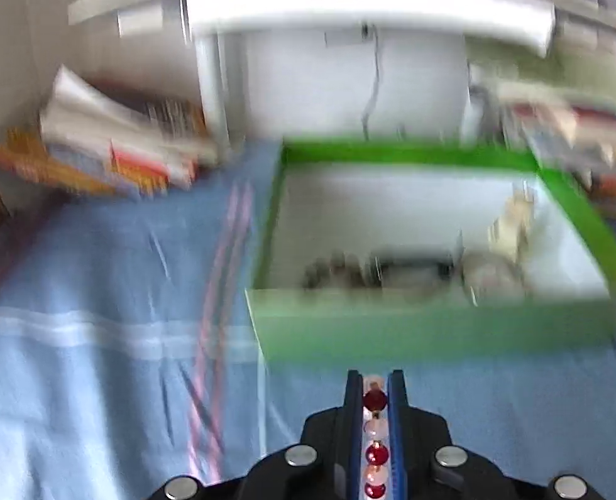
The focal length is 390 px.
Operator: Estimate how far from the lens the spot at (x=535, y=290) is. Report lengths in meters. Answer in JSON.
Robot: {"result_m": 0.291}
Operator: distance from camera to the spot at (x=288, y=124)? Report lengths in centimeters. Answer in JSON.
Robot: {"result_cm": 55.6}
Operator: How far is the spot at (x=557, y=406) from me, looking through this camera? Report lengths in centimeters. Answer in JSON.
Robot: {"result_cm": 21.2}
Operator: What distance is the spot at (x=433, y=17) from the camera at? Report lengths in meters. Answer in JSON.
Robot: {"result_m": 0.205}
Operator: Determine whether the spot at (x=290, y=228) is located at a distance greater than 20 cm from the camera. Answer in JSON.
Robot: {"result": true}
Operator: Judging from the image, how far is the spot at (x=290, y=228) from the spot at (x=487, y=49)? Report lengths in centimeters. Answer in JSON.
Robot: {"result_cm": 27.0}
